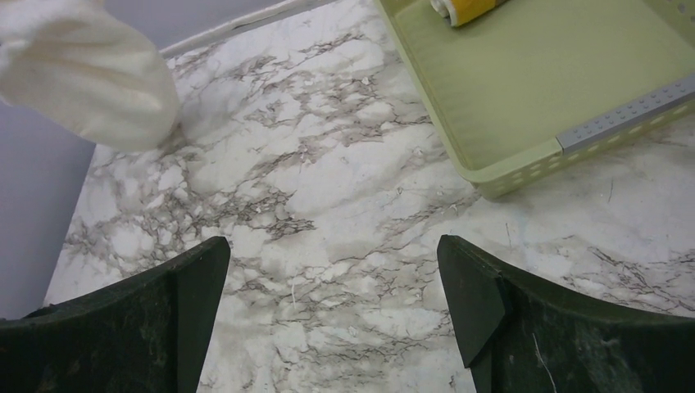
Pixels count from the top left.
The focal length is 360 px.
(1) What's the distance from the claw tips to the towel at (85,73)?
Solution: That's about 42.6 cm.
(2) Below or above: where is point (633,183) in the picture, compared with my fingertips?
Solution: In the picture, point (633,183) is above the fingertips.
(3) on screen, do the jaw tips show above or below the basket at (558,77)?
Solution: In the image, the jaw tips are below the basket at (558,77).
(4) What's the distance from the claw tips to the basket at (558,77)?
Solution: That's about 28.9 cm.
